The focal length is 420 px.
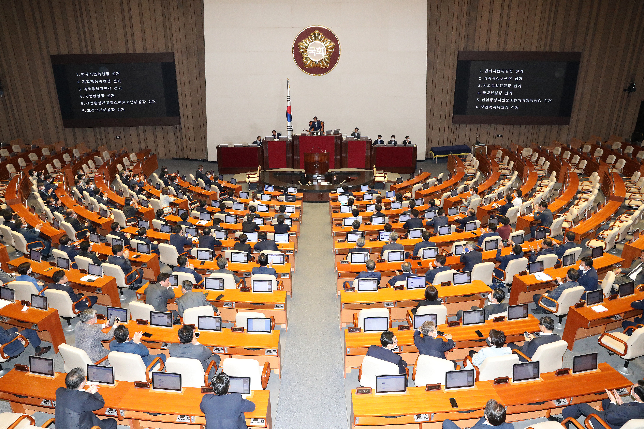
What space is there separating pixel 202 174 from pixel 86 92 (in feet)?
28.7

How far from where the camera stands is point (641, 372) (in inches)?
263

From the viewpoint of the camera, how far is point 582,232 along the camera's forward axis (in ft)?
32.5

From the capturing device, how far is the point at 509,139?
2094 cm

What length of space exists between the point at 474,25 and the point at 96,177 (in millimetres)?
17181

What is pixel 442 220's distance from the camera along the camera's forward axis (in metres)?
10.7

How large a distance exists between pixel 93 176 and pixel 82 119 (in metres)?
5.33

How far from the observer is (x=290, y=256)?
9664mm

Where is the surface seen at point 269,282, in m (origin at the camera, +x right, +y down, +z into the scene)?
(-0.95, 1.23, 7.55)

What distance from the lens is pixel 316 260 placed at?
1060 cm

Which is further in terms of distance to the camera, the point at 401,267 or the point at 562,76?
the point at 562,76

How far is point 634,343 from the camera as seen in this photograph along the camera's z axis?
6.18m

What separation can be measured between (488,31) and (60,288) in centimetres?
1958

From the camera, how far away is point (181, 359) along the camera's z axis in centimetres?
522

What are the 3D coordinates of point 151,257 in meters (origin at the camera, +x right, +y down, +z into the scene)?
(-3.67, 0.93, 9.05)

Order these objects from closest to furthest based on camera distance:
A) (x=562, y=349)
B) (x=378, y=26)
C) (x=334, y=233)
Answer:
(x=562, y=349) → (x=334, y=233) → (x=378, y=26)

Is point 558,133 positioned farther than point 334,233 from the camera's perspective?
Yes

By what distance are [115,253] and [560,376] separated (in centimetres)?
818

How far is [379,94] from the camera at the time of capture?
19797 mm

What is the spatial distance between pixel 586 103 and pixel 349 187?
42.8 ft

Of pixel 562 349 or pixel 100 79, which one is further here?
pixel 100 79

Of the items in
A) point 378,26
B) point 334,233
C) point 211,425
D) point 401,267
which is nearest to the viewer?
point 211,425

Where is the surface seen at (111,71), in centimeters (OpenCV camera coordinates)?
(-967, -656, 1938)
